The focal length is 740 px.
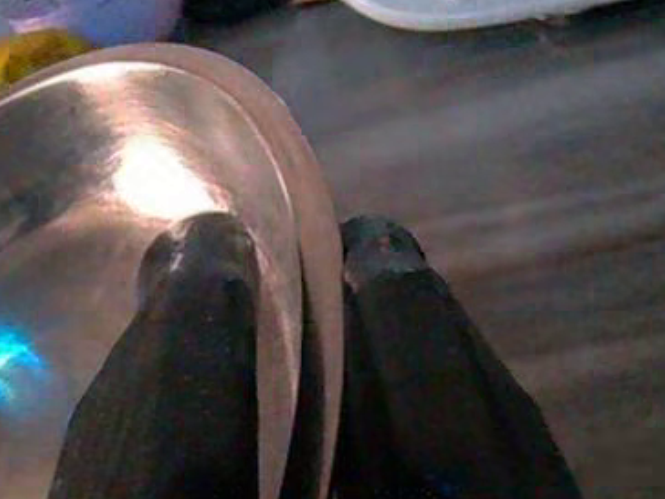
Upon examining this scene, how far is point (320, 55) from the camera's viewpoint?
1.331 ft

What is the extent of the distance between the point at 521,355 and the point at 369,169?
0.118 meters

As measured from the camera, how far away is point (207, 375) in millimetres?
66

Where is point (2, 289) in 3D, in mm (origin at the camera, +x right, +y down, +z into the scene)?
(-82, 10, 177)

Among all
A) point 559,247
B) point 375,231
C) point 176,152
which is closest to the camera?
point 375,231

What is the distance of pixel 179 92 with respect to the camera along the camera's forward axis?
5.43 inches

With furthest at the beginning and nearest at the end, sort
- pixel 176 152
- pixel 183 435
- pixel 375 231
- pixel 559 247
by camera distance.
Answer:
pixel 559 247, pixel 176 152, pixel 375 231, pixel 183 435

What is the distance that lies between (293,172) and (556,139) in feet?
0.588

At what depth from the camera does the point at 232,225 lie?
9.2 cm

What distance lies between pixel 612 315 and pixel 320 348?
12.4 cm

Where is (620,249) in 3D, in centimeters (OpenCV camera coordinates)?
(7.4, 0.0, 20.4)

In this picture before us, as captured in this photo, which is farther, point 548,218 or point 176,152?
point 548,218

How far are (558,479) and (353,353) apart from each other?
0.021 m

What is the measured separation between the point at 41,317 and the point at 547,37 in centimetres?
25.5

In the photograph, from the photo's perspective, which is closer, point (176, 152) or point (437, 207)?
point (176, 152)

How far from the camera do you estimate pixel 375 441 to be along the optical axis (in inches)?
2.66

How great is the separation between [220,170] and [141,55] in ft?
0.098

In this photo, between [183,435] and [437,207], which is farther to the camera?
[437,207]

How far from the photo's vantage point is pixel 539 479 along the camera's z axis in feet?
0.214

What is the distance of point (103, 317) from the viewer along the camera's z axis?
0.160m

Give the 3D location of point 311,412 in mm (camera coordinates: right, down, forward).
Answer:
(-2, 17, 77)

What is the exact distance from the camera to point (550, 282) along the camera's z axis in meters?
0.201

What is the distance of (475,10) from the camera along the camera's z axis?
1.137ft
